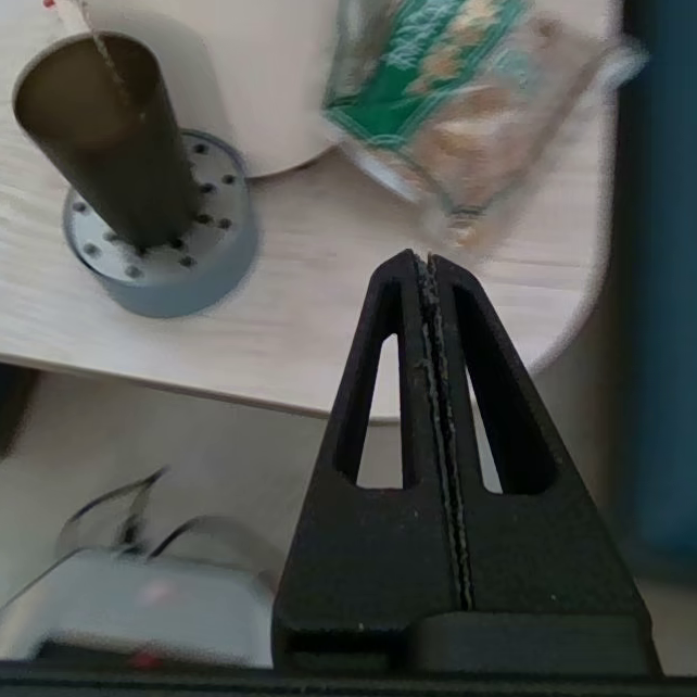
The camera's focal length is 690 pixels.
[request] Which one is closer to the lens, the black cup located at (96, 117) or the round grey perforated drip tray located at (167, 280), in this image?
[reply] the black cup
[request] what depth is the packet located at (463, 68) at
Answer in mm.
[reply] ~450 mm
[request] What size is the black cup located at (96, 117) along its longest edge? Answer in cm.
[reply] ~12.1 cm
